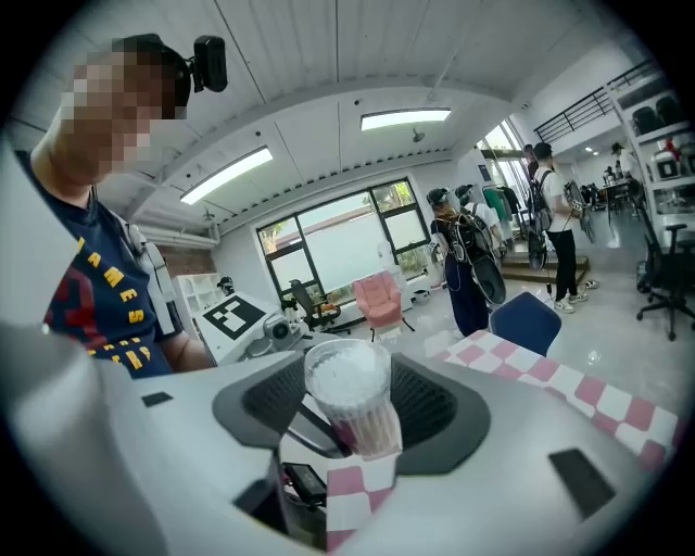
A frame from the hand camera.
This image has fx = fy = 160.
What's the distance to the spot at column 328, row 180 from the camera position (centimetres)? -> Close to 296.6 cm.
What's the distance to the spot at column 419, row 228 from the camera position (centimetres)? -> Close to 343.1 cm.
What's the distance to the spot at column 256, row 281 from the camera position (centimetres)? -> Close to 319.1 cm.
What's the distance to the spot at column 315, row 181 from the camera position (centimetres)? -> Close to 296.2 cm.
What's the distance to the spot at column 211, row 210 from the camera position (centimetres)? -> Close to 233.3 cm.
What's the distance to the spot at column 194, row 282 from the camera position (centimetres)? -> Close to 217.8 cm.
